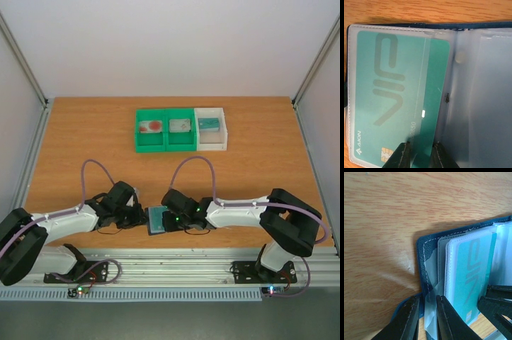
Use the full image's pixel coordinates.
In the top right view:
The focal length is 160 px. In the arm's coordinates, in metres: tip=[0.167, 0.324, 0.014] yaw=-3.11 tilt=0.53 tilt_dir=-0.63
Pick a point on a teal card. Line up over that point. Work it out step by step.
Teal card: pixel (401, 92)
Where the gripper would land: (420, 151)
Error right in the image ≈ -0.009 m
Error up in the image ≈ 0.036 m
Image right, in the arm's axes = (cos(yaw), sin(yaw)) = (cos(-3.11), sin(-3.11)) = (-1.000, -0.032)
Image up, in the arm's axes = (-sin(yaw), cos(yaw)) = (0.032, -1.000)
Move = error right × image right + error up × image up = -0.009 × (-1.000, -0.032) + 0.036 × (0.032, -1.000) = (0.010, -0.036) m
Target = tip + move = (0.167, 0.324) + (0.010, -0.036) = (0.177, 0.288) m
Length of the move = √(0.010² + (-0.036)²) = 0.037 m
Lined up to begin with (within 0.02 m)? 0.037 ≥ 0.02, so no
